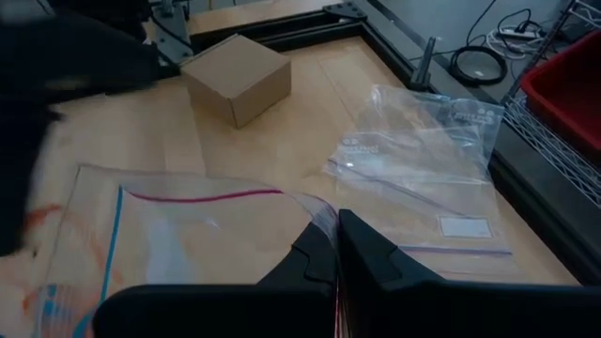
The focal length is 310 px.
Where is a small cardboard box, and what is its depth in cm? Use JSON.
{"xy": [237, 75], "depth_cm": 38.3}
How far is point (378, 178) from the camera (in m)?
0.344
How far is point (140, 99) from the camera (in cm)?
43.9
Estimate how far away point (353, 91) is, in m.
0.440
